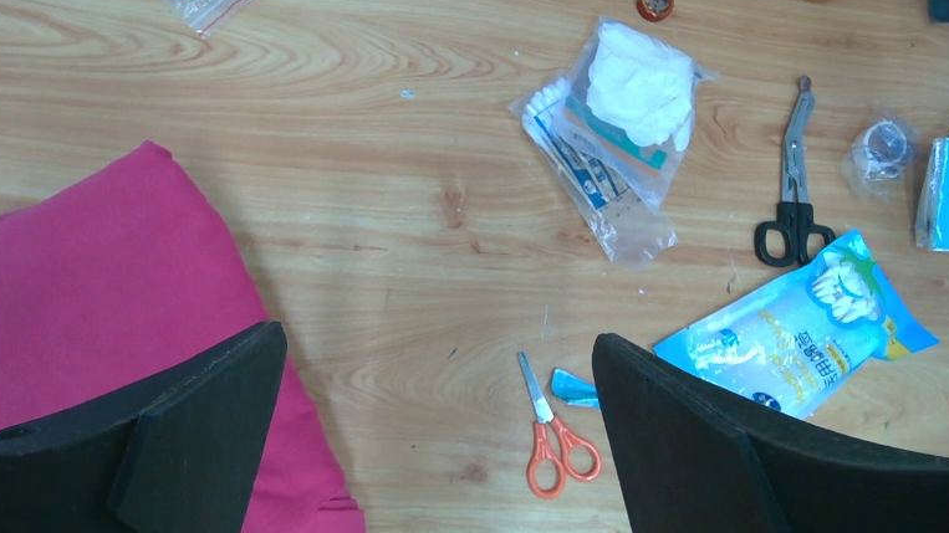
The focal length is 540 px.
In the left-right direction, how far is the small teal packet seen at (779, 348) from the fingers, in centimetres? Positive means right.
22.6
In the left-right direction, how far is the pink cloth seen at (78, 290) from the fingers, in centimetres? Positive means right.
-17.8
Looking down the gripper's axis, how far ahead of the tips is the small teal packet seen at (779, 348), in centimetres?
11.1
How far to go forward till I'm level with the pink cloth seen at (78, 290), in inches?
3.0
